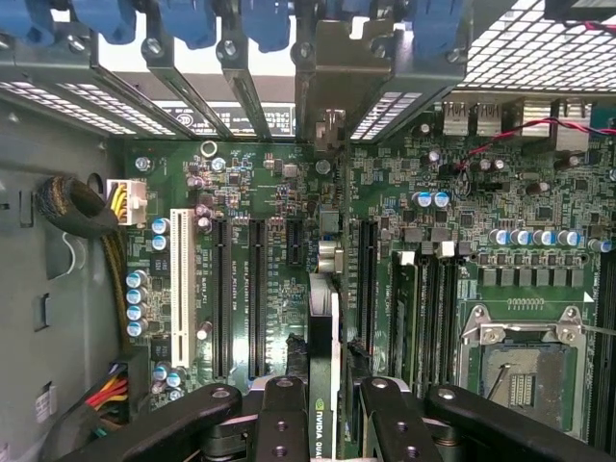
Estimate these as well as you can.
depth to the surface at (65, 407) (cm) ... 17.0
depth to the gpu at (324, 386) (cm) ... 13.2
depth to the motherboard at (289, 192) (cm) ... 21.3
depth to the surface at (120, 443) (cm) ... 7.7
